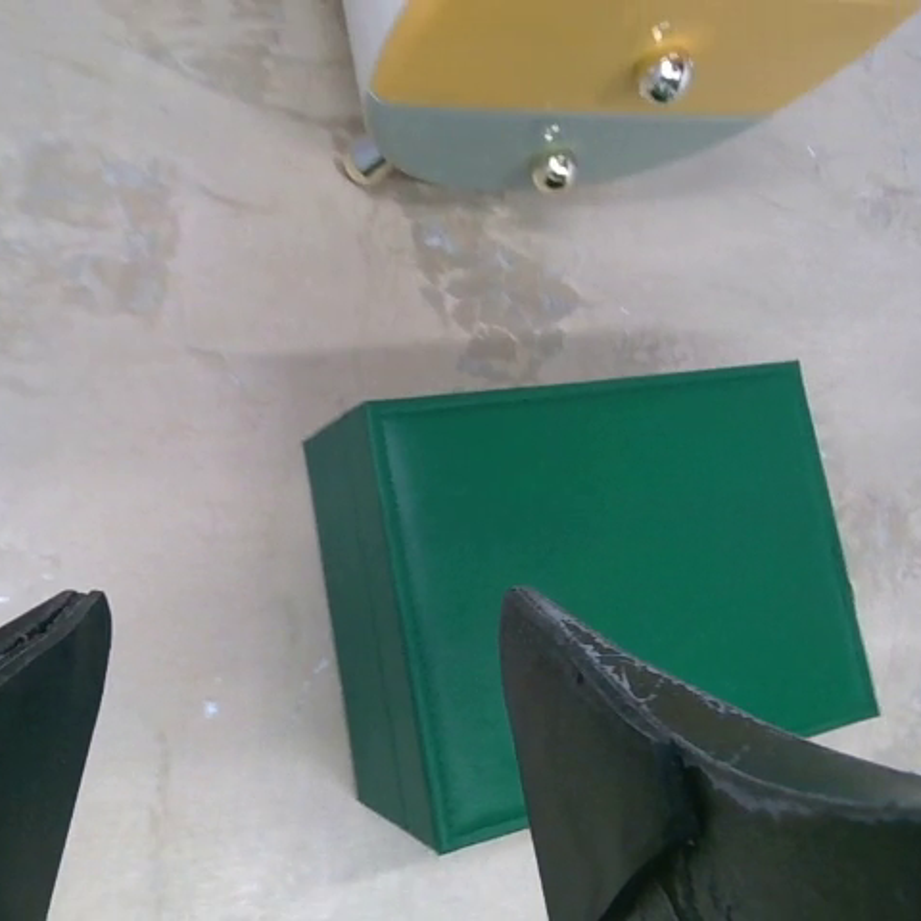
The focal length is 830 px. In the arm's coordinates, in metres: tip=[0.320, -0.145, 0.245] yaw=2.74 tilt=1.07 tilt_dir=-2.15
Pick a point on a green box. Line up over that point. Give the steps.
Green box: pixel (622, 494)
Spot straight below the gripper: (155, 629)
Gap right in the image ≈ 0.180 m
Gap up in the image ≈ 0.056 m
Image right, in the arm's axes = (cos(yaw), sin(yaw)) = (cos(2.74), sin(2.74)) = (-0.920, 0.391)
Image up, in the arm's axes = (-sin(yaw), cos(yaw)) = (-0.391, -0.920)
Move = gap right × image right + gap up × image up = 0.180 × (-0.920, 0.391) + 0.056 × (-0.391, -0.920) = (-0.187, 0.019) m
Target = tip + move = (0.320, -0.145) + (-0.187, 0.019) = (0.133, -0.126) m
Distance to move = √((-0.187)² + 0.019²) = 0.188 m
Lined up to begin with (within 0.02 m)? 0.188 ≥ 0.02, so no
